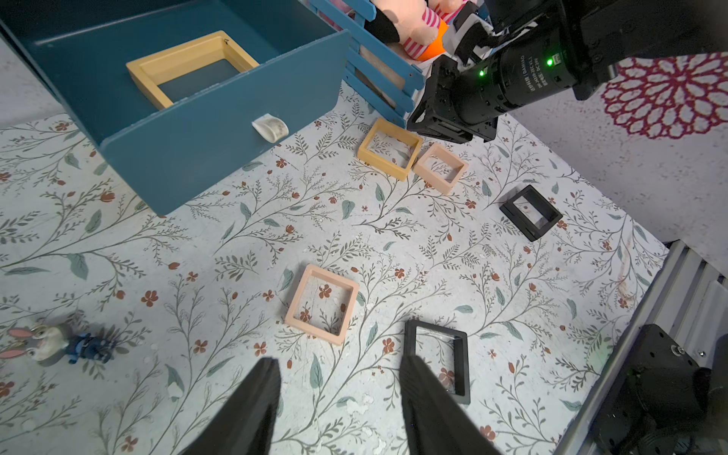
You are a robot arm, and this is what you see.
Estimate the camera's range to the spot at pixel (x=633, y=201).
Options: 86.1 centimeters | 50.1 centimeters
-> 50.1 centimeters
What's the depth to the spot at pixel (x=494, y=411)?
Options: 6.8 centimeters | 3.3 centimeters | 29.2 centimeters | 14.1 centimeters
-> 29.2 centimeters
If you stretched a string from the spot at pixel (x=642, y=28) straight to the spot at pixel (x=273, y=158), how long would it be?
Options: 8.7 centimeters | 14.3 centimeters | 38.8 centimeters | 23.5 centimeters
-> 38.8 centimeters
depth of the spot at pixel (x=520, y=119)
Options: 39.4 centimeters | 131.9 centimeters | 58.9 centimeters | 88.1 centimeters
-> 58.9 centimeters
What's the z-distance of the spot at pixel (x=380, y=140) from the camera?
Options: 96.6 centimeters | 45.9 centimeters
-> 45.9 centimeters
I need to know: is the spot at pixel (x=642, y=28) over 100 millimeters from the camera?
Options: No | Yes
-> Yes
